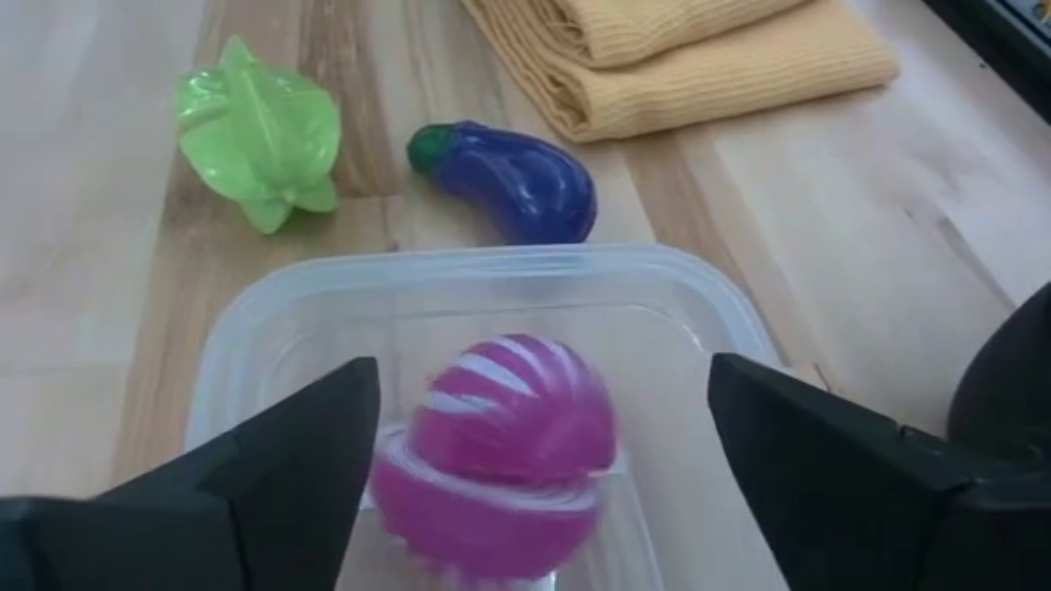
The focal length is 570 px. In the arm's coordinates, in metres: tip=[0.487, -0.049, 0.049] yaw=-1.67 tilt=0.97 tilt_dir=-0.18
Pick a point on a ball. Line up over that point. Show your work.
Ball: at (499, 442)
Where the gripper would land: (530, 412)
Gap right in the picture ≈ -0.007 m
Gap up in the picture ≈ -0.007 m
Picture right, in the arm's axes = (cos(yaw), sin(yaw)) = (cos(-1.67), sin(-1.67)) = (-0.099, -0.995)
Picture up, in the arm's axes = (-sin(yaw), cos(yaw)) = (0.995, -0.099)
Move = gap right * picture right + gap up * picture up = -0.007 * (-0.099, -0.995) + (-0.007) * (0.995, -0.099) = (-0.006, 0.008) m
New position = tip + move = (0.487, -0.049) + (-0.006, 0.008) = (0.481, -0.041) m
Length of the move = sqrt((-0.006)^2 + 0.008^2) = 0.010 m
Lined up already (within 0.02 m)? 0.010 < 0.02, so yes
